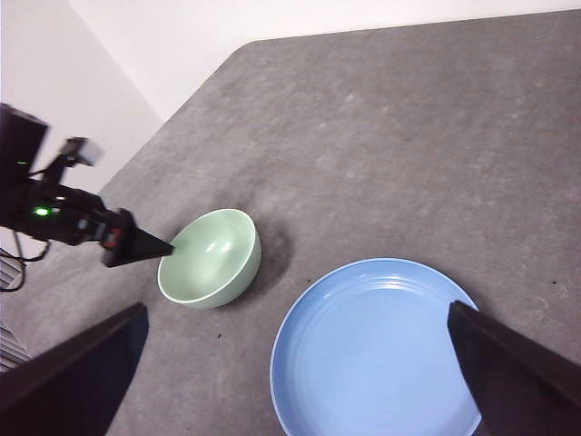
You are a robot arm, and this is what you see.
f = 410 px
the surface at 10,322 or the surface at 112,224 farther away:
the surface at 10,322
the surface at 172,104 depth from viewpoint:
1.37 m
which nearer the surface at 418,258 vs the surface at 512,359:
the surface at 512,359
